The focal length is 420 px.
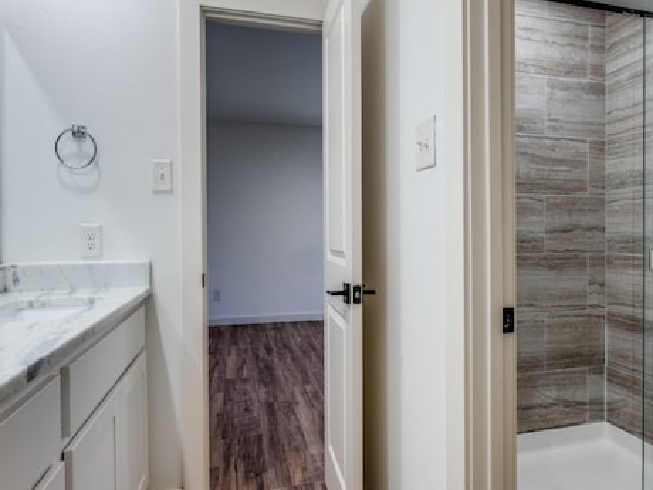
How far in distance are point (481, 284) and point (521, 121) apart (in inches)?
57.2

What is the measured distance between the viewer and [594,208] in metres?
2.08

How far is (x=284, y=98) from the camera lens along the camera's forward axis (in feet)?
13.3

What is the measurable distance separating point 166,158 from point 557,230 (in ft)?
6.13

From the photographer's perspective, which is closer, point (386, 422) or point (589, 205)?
point (386, 422)

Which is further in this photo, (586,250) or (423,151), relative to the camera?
(586,250)

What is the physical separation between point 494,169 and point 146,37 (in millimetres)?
1484

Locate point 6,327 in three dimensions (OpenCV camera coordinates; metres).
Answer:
(-0.80, 0.20, 1.09)

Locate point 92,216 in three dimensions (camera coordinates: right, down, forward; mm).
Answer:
(-901, -113, 1647)

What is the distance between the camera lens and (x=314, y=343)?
417cm

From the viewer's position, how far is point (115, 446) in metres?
1.28

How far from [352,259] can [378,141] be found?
0.45 m

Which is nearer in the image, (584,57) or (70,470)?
(70,470)

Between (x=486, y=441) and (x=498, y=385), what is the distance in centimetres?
12

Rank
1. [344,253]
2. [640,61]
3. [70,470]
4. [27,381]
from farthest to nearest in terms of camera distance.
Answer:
1. [640,61]
2. [344,253]
3. [70,470]
4. [27,381]

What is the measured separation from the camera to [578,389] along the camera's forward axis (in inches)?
83.8

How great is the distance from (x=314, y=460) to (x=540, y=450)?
1104 mm

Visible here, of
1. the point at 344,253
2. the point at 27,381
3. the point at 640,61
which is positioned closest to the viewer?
the point at 27,381

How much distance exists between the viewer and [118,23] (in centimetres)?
162

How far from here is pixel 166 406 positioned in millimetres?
1715

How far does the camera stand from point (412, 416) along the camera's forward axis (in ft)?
3.93

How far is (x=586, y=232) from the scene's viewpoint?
208cm

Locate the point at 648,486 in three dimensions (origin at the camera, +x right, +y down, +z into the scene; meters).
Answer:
(1.38, 1.03, 1.78)
